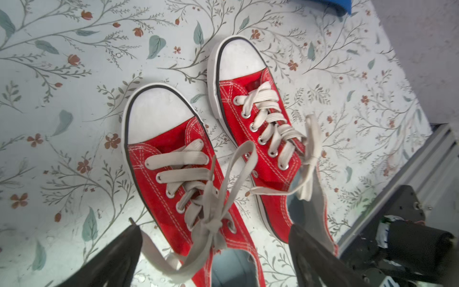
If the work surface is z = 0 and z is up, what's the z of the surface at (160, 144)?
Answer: 3.0 cm
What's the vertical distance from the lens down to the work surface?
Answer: 20.4 cm
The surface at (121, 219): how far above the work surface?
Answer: 0.0 cm
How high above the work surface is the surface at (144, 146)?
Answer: 3.5 cm
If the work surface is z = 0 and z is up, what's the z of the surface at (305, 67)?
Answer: 0.0 cm
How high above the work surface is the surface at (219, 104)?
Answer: 2.8 cm
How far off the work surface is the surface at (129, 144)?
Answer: 3.2 cm
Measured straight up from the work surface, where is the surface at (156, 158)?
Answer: 4.6 cm
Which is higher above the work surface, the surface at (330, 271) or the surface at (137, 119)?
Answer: the surface at (330, 271)
